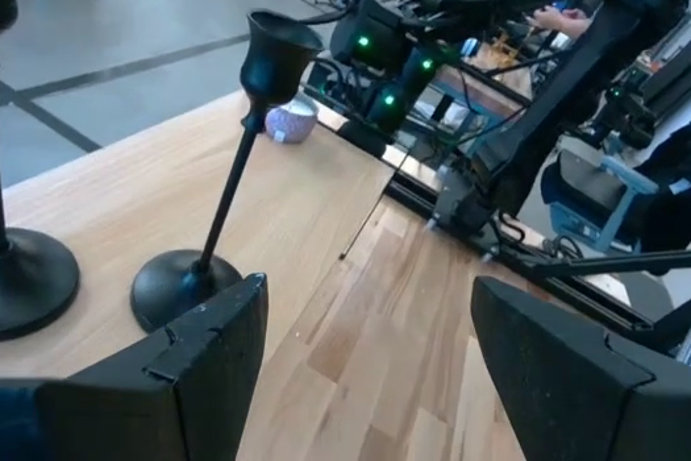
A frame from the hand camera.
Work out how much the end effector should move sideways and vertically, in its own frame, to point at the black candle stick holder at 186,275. left by 9.5 centimeters / down by 5.4 centimeters
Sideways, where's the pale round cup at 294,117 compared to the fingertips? left by 4.9 centimeters
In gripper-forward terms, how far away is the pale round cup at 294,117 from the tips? 33.3 centimeters
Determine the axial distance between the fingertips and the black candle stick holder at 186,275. 12.3 centimeters
